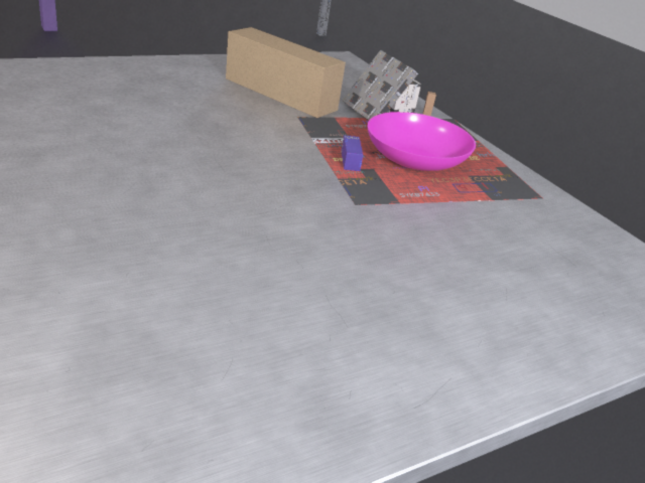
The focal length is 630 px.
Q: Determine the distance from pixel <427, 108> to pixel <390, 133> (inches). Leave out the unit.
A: 7
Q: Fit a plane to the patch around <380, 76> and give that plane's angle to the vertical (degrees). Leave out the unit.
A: 36
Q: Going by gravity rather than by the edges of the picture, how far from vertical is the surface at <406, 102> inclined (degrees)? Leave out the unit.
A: 0
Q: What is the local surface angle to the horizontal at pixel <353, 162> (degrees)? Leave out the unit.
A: 90
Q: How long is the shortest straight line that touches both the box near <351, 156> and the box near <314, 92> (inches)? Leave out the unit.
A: 6
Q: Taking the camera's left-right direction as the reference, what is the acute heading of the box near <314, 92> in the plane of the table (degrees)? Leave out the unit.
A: 37
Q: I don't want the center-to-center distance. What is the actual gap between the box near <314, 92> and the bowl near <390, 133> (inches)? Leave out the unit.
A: 5
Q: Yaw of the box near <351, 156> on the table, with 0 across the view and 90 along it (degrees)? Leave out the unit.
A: 88
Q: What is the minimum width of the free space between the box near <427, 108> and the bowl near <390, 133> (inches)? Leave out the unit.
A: 5
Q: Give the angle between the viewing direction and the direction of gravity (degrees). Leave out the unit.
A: 57
